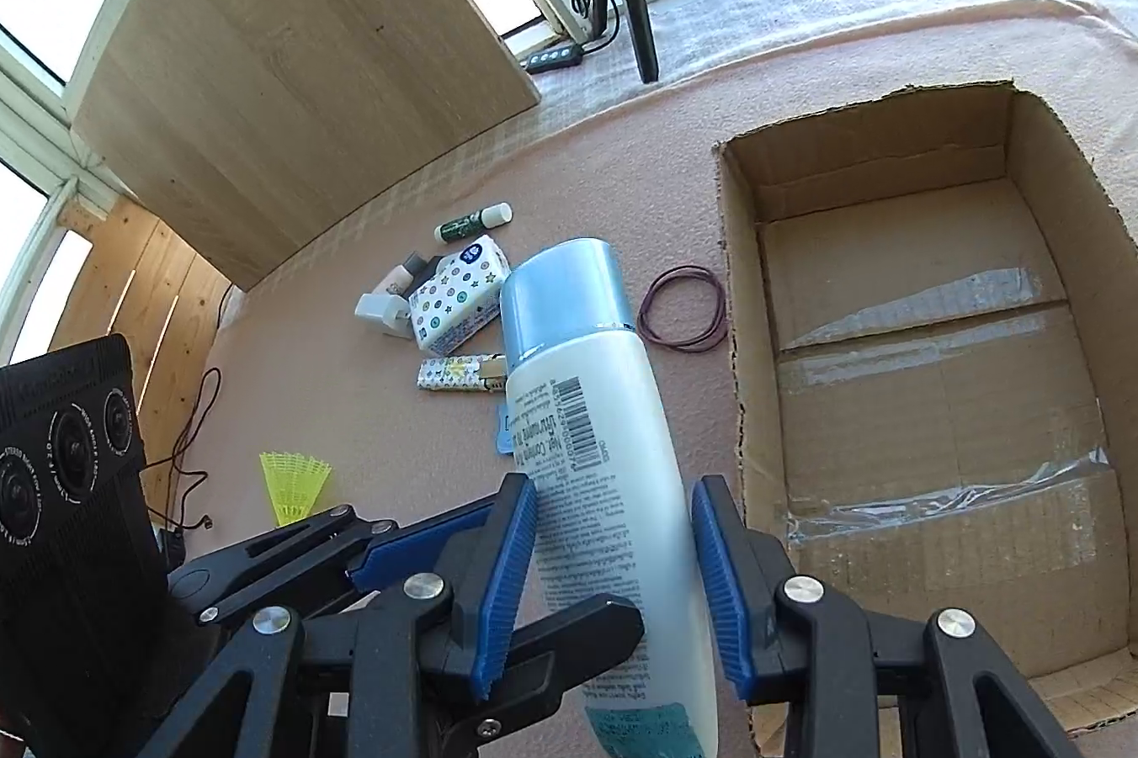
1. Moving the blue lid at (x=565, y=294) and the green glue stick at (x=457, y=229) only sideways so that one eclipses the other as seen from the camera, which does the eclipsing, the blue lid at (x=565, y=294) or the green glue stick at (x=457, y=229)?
the blue lid
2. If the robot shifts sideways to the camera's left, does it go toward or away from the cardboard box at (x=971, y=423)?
away from
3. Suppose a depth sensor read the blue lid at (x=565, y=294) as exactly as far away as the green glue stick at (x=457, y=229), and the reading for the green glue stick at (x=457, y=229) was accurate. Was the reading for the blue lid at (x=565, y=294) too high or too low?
too high
